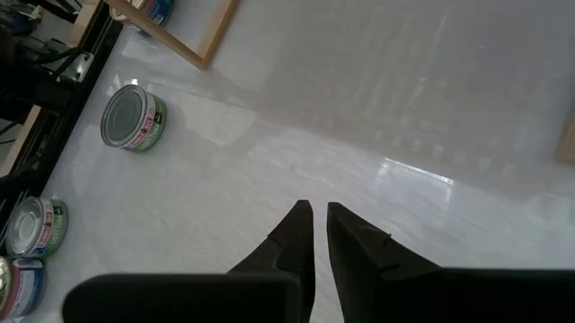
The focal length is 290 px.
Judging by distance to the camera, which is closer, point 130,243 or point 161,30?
point 161,30

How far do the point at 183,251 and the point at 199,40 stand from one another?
0.908 feet

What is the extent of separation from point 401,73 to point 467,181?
0.110 metres

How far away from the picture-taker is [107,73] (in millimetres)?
477

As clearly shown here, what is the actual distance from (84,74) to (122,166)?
197 millimetres

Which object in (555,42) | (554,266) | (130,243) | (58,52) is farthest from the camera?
(58,52)

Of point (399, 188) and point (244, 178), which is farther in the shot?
point (244, 178)

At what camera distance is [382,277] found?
0.191ft

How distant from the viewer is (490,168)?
21.4 cm

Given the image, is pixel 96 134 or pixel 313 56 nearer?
pixel 313 56

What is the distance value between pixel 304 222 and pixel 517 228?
19.2 cm

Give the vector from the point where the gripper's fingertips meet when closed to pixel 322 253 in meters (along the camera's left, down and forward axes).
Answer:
(-0.016, 0.060, 0.143)

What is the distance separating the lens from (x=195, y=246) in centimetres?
31.2

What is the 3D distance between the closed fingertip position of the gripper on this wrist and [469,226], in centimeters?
15.9

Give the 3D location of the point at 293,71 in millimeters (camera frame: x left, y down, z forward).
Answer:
(-2, -99, 314)

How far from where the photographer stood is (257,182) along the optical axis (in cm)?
29.9

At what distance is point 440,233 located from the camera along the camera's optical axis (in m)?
0.218

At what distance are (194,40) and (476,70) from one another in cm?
34.3

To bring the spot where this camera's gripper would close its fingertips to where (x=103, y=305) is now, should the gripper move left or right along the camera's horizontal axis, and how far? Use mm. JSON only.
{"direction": "left", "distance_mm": 34}

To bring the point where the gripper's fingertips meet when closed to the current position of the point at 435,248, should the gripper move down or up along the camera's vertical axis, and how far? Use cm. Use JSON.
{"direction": "down", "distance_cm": 4.6}

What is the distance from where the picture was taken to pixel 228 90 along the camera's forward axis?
13.72 inches

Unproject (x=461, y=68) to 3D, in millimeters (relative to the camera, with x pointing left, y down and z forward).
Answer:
(-142, -79, 240)

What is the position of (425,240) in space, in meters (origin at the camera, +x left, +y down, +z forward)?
(-0.102, 0.059, 0.221)

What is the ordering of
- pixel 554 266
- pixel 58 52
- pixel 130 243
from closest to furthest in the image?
pixel 554 266, pixel 130 243, pixel 58 52

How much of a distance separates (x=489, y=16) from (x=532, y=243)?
0.184 m

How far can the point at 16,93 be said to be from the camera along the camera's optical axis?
418 millimetres

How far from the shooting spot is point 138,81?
1.419 ft
